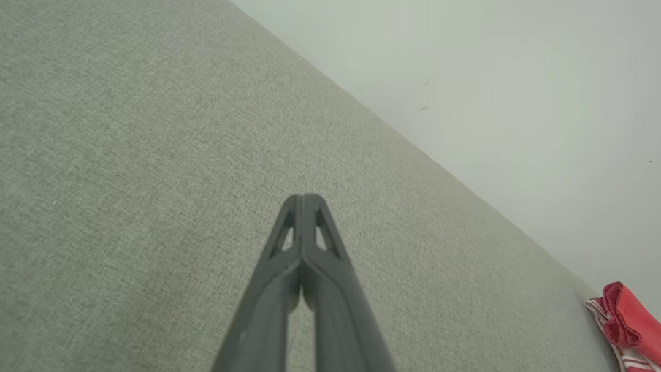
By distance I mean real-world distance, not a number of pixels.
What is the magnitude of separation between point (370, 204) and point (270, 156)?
9.1cm

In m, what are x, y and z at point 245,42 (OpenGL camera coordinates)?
(-0.080, 0.135, -0.323)

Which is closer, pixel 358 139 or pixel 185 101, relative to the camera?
pixel 185 101

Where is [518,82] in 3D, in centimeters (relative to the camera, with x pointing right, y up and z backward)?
(30.0, 16.7, -58.8)

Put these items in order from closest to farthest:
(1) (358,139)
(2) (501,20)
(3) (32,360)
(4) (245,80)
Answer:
(3) (32,360)
(4) (245,80)
(1) (358,139)
(2) (501,20)

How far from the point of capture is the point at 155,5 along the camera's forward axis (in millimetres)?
268

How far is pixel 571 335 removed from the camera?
0.401 metres

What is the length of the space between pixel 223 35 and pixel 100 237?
8.72 inches

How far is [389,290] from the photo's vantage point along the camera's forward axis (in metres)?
0.242

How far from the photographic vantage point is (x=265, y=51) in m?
0.338

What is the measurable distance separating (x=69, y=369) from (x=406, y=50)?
56.9 cm

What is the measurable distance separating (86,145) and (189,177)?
0.174 feet

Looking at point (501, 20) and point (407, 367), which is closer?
point (407, 367)

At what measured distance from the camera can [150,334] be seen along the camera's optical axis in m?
0.142

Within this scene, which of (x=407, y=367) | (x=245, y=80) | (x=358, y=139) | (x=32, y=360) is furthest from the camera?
(x=358, y=139)

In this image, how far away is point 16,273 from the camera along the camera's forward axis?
0.403 feet

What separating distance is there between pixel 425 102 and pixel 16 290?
599mm

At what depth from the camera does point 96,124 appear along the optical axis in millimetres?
174

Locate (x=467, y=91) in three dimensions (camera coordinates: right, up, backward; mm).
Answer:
(225, 156, -604)

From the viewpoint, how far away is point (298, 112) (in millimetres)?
300

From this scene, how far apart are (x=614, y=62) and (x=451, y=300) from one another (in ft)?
1.705

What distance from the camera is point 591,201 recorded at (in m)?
0.724
